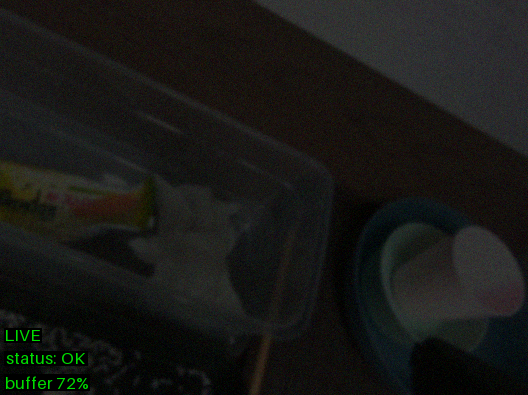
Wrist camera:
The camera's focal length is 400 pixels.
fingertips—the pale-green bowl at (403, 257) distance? About 31.7 cm.
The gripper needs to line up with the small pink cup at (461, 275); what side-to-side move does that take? Right 20.4 cm.
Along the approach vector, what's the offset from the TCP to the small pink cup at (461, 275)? About 21.5 cm.
